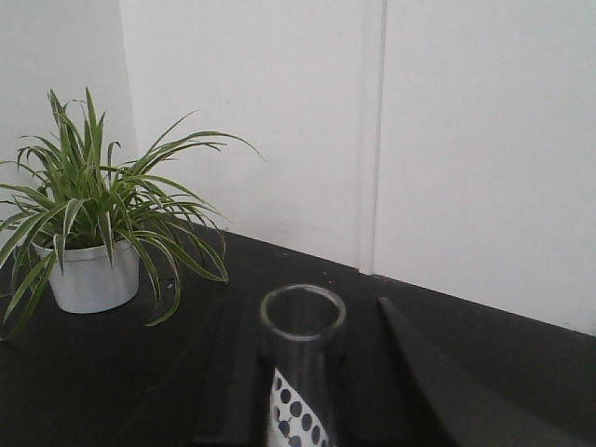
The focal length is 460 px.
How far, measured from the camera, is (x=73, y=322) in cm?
77.3

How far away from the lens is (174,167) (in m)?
1.22

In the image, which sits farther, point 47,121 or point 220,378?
point 47,121

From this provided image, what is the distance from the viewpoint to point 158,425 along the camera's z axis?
7.2cm

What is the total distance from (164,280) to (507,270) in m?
0.63

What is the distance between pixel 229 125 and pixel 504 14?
60.5 centimetres

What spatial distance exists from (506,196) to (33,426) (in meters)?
0.74

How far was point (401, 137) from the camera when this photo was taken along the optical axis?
0.83 metres

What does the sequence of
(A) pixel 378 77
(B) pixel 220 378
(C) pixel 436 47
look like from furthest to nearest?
(A) pixel 378 77 > (C) pixel 436 47 > (B) pixel 220 378

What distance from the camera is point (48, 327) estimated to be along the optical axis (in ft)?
2.49

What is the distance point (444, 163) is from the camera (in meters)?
0.80

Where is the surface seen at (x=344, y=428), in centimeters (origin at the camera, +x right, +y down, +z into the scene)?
(0.8, 3.8, 7.8)

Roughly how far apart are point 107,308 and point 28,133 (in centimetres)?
50.4

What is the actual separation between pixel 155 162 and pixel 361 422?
2.650ft

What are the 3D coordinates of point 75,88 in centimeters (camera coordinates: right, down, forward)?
(-53.7, -28.7, 112.0)

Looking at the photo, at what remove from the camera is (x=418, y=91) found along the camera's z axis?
792 millimetres

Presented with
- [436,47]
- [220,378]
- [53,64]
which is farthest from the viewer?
[53,64]

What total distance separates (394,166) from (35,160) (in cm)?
81.6

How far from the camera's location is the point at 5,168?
102.3 centimetres

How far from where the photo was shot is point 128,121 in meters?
1.26

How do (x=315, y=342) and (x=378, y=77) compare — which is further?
(x=378, y=77)

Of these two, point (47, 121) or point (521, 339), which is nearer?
point (521, 339)

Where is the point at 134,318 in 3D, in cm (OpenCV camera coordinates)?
(-27.6, 18.9, 78.2)
